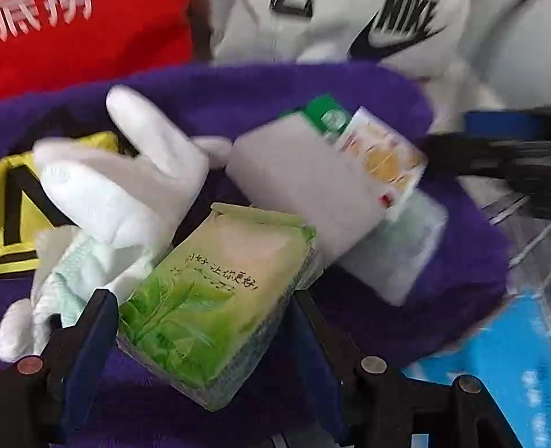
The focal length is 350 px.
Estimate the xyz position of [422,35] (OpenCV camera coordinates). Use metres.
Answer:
(0.150, -0.173, 0.280)

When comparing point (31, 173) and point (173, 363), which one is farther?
point (31, 173)

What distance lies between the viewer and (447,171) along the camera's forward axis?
0.154m

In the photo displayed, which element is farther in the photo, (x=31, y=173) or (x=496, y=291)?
(x=496, y=291)

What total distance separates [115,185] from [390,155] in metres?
0.186

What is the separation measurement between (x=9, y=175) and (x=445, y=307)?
0.267m

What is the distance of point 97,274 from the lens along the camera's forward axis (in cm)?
12.5

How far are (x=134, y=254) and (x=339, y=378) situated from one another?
0.091 metres

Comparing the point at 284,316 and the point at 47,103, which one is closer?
the point at 284,316

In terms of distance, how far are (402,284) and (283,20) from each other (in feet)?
0.630

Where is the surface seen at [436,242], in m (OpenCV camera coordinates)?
(0.111, 0.013, 0.223)

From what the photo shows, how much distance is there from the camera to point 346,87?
0.263 metres

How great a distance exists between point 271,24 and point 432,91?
0.221 metres

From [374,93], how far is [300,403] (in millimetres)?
228

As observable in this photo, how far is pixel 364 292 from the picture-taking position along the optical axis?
0.193 metres

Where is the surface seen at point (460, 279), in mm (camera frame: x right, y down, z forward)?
(127, 38, 211)

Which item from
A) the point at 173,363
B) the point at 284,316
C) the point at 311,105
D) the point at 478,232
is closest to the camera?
the point at 173,363

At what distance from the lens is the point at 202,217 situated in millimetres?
193

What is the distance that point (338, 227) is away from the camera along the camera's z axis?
17.2 cm

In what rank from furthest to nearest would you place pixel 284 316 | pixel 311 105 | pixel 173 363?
pixel 311 105, pixel 284 316, pixel 173 363

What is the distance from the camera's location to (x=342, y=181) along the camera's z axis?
0.612 feet

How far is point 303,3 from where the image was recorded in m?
0.215

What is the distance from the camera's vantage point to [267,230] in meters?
0.127
